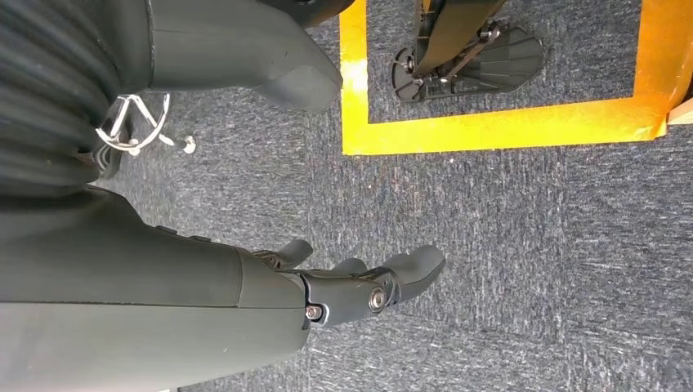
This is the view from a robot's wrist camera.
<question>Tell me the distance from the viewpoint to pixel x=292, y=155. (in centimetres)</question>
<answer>77.7 centimetres</answer>
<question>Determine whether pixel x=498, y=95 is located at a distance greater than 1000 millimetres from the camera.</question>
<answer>no</answer>
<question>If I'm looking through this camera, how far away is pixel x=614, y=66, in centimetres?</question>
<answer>49.1 centimetres</answer>
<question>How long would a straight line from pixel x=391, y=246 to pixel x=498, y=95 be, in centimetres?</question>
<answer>31.3 centimetres</answer>
